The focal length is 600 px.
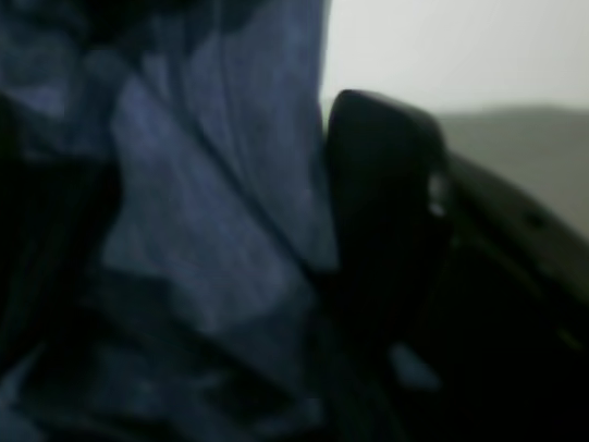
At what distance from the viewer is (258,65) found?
0.102 meters

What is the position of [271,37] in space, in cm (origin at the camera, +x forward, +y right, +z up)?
(10.1, -0.4, 3.2)

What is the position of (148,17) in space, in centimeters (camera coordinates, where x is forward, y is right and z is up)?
(10.1, -2.6, 3.6)

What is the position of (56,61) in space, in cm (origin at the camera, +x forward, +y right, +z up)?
(9.9, -4.2, 2.8)

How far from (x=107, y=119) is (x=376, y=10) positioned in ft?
0.182

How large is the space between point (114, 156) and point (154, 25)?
25mm

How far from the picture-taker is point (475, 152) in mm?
123

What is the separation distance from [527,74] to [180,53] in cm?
6.5

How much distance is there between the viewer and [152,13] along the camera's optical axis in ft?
0.330

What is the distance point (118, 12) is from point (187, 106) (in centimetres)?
2.1

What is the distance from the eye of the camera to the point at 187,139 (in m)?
0.103

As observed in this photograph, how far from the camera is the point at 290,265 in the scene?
106 mm

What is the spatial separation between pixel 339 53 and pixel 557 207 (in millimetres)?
53

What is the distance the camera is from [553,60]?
11.7cm

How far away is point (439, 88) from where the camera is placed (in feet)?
0.392

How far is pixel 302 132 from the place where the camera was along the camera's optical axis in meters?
0.104

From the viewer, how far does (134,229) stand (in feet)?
0.351
